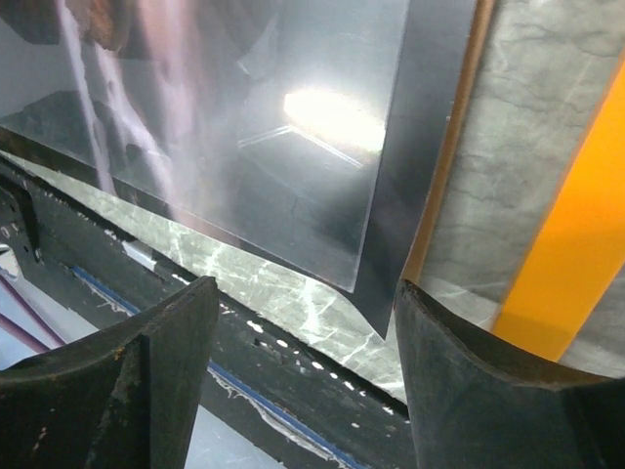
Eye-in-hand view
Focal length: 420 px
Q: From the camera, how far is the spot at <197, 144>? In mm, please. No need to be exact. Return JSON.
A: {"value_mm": 188}
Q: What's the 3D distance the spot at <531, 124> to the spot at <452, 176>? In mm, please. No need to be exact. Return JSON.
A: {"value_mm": 28}
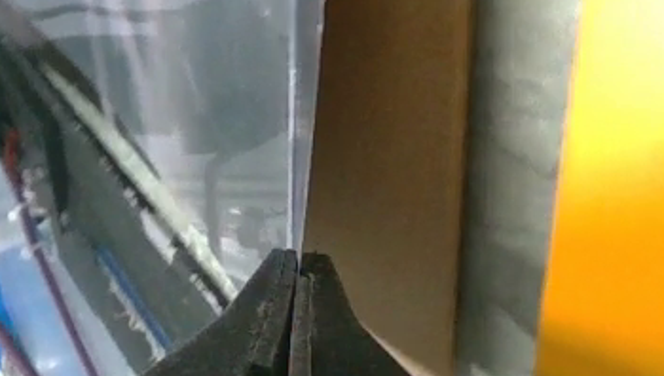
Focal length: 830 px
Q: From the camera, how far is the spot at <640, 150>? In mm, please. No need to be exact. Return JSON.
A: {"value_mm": 84}
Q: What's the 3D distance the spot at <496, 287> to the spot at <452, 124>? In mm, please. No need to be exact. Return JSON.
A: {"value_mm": 30}
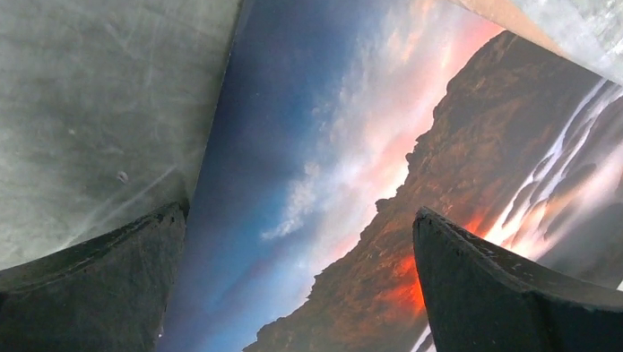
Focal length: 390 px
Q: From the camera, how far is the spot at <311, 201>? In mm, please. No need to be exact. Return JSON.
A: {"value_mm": 173}
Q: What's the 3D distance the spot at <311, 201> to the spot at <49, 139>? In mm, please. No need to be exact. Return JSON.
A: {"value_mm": 100}
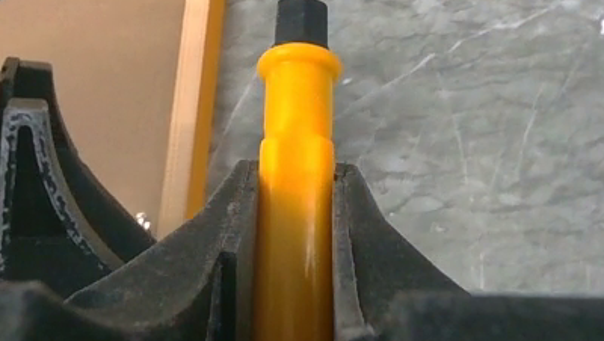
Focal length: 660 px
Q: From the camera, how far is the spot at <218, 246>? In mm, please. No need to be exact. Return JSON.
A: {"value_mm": 96}
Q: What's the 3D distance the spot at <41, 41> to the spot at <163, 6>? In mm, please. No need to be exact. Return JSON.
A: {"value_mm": 82}
